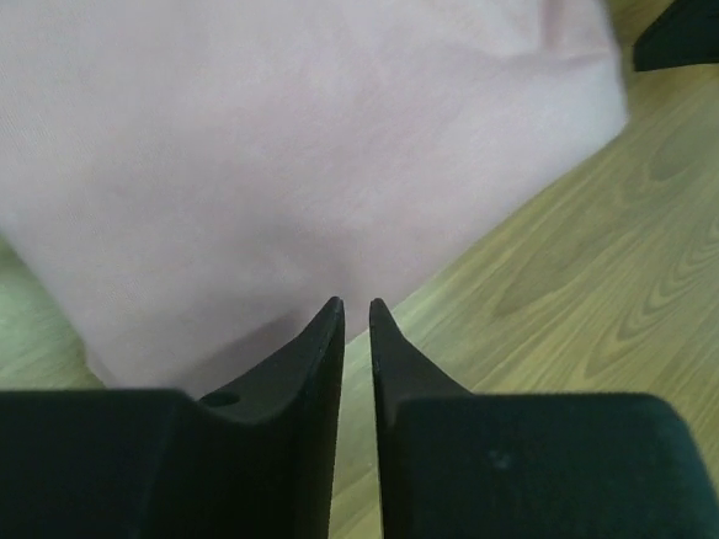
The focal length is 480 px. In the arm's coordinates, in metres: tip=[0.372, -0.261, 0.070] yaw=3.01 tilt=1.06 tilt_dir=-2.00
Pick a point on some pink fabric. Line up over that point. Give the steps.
Pink fabric: pixel (230, 138)
Where the gripper would land: (303, 308)
Error right in the picture ≈ -0.032 m
Error up in the picture ≈ 0.062 m
Picture right, in the arm's axes = (cos(yaw), sin(yaw)) = (cos(3.01), sin(3.01)) = (-0.991, 0.131)
Picture up, in the arm's axes = (-sin(yaw), cos(yaw)) = (-0.131, -0.991)
Move = error right · picture right + error up · picture up = -0.032 · (-0.991, 0.131) + 0.062 · (-0.131, -0.991) = (0.024, -0.066) m
Goal = tip + move = (0.372, -0.261) + (0.024, -0.066) = (0.396, -0.327) m
Distance to move = √(0.024² + (-0.066)²) = 0.070 m
Lined up before moving (within 0.02 m)? 0.070 ≥ 0.02, so no
